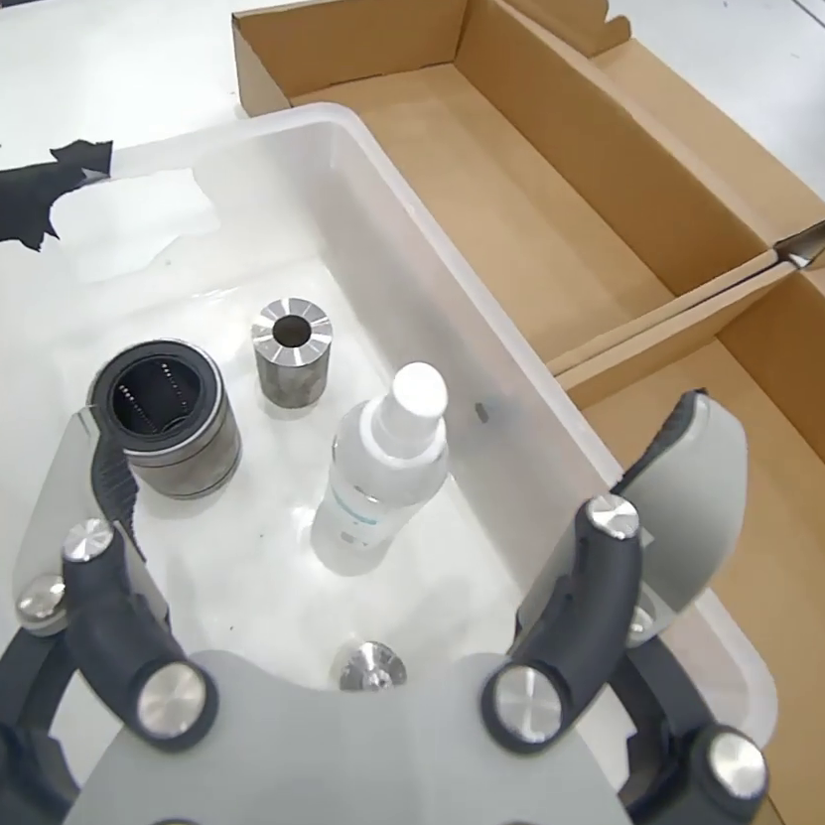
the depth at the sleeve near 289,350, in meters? Somewhere near 0.217 m.
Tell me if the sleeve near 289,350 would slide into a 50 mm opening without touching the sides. Yes
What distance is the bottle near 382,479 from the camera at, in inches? Its depth is about 5.4 in.
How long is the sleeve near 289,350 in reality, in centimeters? Around 5.9 cm, longest side.
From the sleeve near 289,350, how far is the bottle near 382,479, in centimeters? Just about 9.8 cm.
